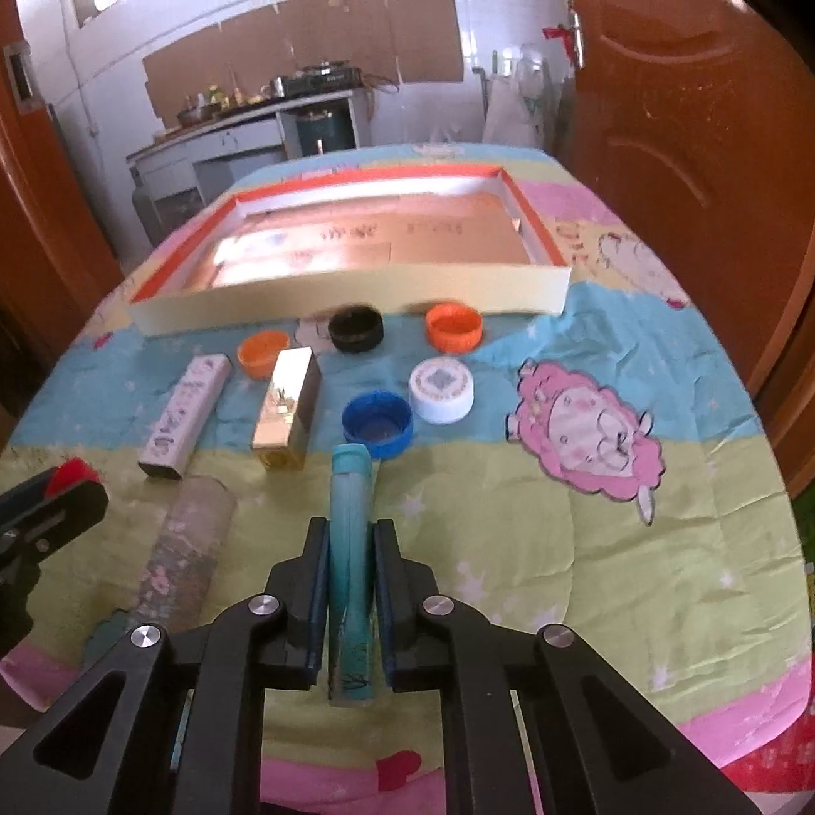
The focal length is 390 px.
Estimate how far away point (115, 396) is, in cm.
23.0
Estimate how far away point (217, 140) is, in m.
1.340
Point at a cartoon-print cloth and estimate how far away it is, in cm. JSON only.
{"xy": [607, 491], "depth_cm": 13.5}
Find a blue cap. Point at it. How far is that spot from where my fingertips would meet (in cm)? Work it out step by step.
Where the fingertips would meet: pixel (358, 536), depth ≈ 12.9 cm
Blue cap: pixel (377, 420), depth ≈ 16.8 cm
Forward = object depth − fingertip depth = 16.8 − 12.9 = 3.9 cm
Right of the fingertips ≈ 0.9 cm
Down from the fingertips ≈ -4.0 cm
Straight-line distance = √(forward² + right² + down²) = √(3.9² + 0.9² + (-4.0)²) = 5.7 cm
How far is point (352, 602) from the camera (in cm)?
9.4
